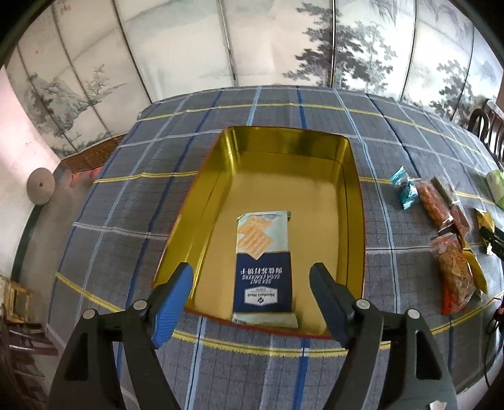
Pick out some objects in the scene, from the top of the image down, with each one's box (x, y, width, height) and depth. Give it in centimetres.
1. gold metal tray: [154, 126, 211, 210], 25.6 cm
2. blue candy wrapper: [390, 166, 29, 44], 20.0 cm
3. blue cracker packet: [232, 211, 66, 117], 16.4 cm

